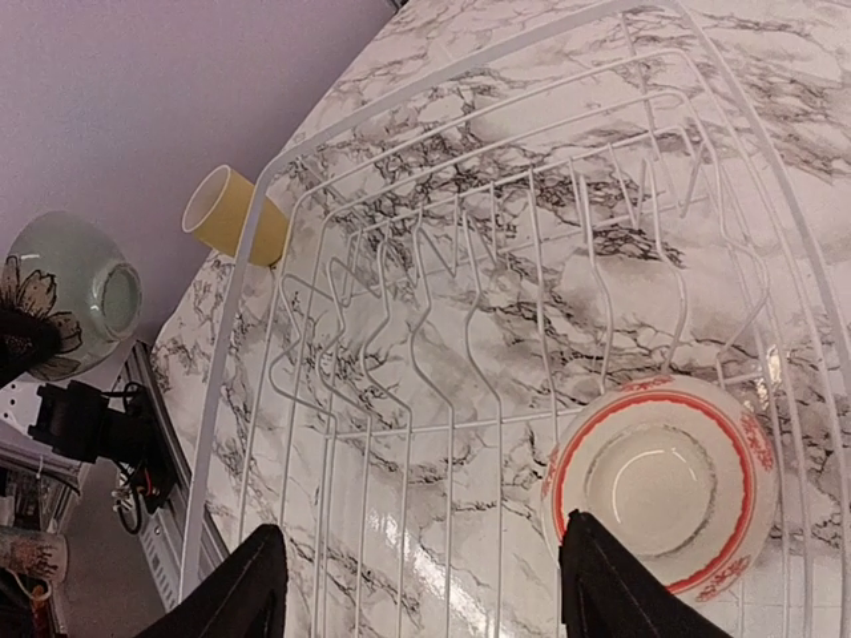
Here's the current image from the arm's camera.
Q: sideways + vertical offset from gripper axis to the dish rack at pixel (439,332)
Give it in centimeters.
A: Right 1.7 centimeters, then down 6.4 centimeters
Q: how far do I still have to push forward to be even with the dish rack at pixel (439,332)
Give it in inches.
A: 8.7 inches
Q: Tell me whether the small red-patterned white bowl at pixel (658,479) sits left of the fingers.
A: No
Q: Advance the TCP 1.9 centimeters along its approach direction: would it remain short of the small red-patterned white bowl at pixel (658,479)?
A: Yes
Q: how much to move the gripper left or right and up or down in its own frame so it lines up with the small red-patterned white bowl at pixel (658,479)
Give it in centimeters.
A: Right 8.2 centimeters, then down 2.1 centimeters
